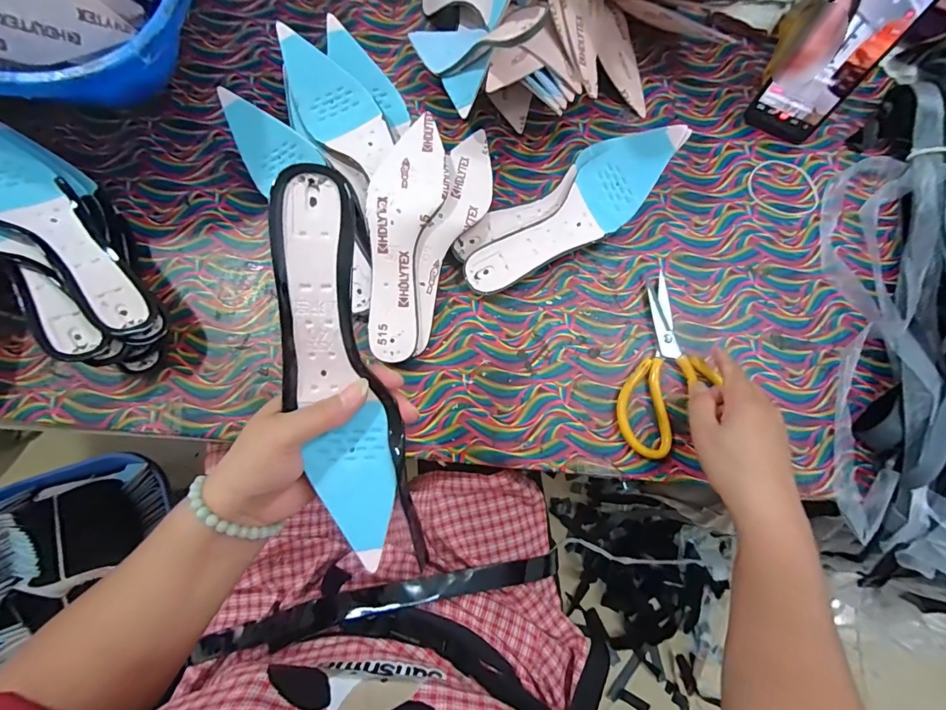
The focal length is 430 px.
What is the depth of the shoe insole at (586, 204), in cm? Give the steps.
Edges: (488, 294), (673, 125)
Real size ≈ 26.4 cm
Size in the image = √((673 - 488)² + (294 - 125)²) = 251 px
Depth = focal length · real size / size in the image = 430 · 26.4 / 251 = 45.2 cm
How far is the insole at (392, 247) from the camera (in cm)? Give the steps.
Edges: (429, 112), (380, 361)
Real size ≈ 25.5 cm
Size in the image = √((429 - 380)² + (361 - 112)²) = 254 px
Depth = focal length · real size / size in the image = 430 · 25.5 / 254 = 43.2 cm
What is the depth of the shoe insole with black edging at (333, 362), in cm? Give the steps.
Edges: (294, 164), (374, 572)
Real size ≈ 28.2 cm
Size in the image = √((374 - 294)² + (572 - 164)²) = 416 px
Depth = focal length · real size / size in the image = 430 · 28.2 / 416 = 29.1 cm
